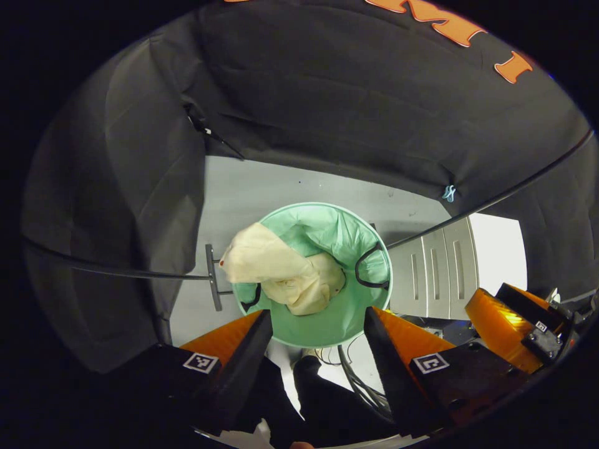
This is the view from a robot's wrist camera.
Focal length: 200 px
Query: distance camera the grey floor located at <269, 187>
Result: 44.0 inches
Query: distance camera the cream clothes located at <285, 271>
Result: 22.7 inches
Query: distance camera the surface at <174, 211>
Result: 31.9 inches
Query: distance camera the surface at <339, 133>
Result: 31.1 inches
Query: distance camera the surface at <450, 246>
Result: 21.5 inches
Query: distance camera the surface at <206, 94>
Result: 23.0 inches
